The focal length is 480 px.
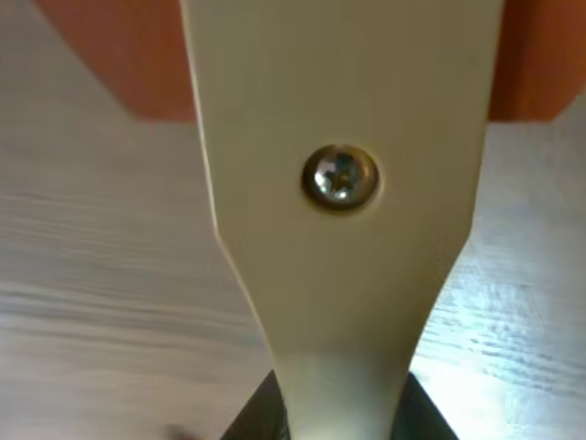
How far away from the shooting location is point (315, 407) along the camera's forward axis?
75 millimetres

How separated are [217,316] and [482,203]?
126mm

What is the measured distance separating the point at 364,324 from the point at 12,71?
0.597 feet

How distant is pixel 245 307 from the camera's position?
21.8 centimetres

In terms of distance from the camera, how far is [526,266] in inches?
7.57

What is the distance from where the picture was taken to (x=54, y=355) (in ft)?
0.793

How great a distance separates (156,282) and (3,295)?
0.073 m

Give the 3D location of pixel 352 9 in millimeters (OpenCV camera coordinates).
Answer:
(6, -20, 45)

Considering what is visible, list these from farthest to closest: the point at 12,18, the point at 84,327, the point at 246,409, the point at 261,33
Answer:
1. the point at 84,327
2. the point at 12,18
3. the point at 246,409
4. the point at 261,33

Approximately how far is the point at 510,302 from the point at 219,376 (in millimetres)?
141

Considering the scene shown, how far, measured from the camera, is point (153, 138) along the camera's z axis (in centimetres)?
19.1

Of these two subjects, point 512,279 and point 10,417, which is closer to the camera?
point 512,279

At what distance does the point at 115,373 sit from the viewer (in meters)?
0.242

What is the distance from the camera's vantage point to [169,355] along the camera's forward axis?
23.3cm

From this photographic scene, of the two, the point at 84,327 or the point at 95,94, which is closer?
the point at 95,94

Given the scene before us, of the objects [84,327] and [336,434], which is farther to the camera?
[84,327]

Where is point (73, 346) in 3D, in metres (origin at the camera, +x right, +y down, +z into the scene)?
(-0.104, 0.061, 0.238)

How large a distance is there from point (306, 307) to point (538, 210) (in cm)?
15.3

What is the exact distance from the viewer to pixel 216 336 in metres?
0.226

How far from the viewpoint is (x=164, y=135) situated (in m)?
0.190

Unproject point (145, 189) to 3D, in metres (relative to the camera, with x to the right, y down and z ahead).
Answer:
(-0.059, -0.012, 0.200)

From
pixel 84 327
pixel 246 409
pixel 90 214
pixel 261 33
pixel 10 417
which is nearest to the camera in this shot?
pixel 261 33

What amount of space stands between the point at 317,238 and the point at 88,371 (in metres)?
0.223
